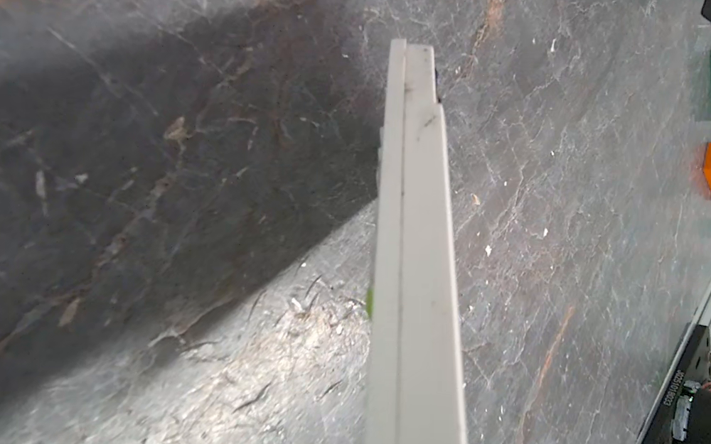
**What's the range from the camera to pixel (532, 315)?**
About 25.0cm

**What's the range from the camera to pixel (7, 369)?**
About 11.4cm

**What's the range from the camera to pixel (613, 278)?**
About 31.3cm

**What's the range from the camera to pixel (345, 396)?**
About 17.1cm

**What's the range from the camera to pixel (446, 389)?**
About 7.1cm

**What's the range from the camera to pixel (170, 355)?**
About 13.4cm

